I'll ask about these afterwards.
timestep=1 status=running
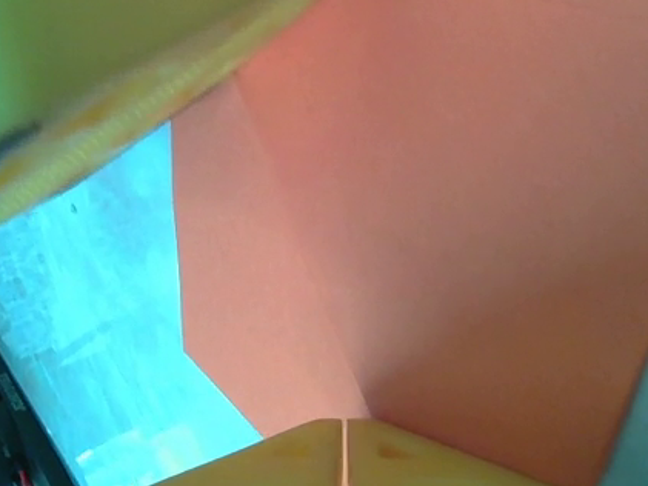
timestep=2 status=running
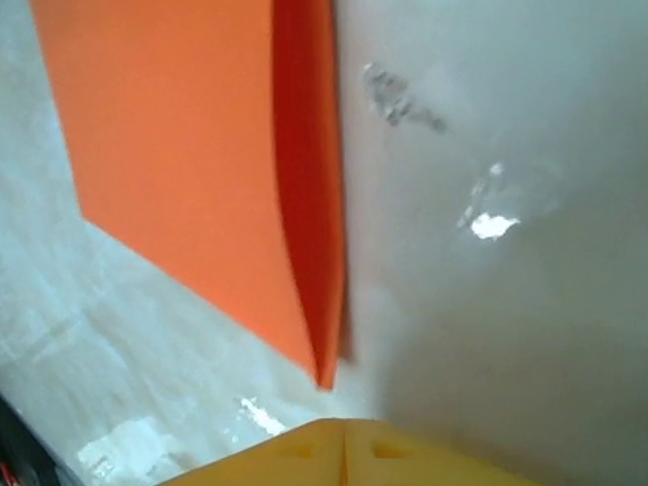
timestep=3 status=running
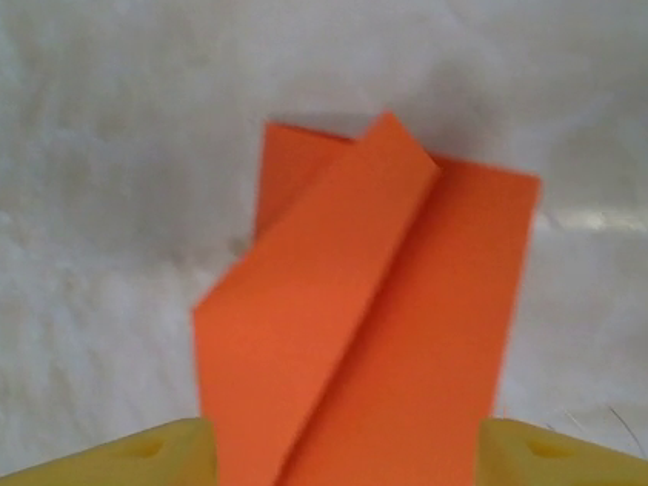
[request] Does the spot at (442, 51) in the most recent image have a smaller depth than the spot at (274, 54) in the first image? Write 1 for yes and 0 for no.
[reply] 0
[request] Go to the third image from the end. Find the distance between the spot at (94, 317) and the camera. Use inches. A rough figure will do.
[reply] ~8 inches
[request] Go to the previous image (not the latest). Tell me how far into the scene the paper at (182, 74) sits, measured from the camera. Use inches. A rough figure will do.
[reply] ~4 inches
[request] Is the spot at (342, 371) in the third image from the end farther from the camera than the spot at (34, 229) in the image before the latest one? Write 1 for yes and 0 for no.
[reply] 0
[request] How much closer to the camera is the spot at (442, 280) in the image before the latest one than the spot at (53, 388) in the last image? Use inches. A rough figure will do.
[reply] 10 inches
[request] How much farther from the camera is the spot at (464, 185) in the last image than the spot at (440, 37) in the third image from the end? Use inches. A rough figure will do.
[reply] 3 inches
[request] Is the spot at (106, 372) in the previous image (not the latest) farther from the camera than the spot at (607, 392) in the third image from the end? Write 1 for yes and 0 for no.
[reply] 1
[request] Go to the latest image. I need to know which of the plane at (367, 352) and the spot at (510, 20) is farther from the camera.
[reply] The plane at (367, 352)
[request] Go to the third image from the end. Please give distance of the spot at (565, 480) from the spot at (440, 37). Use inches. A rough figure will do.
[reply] ~2 inches
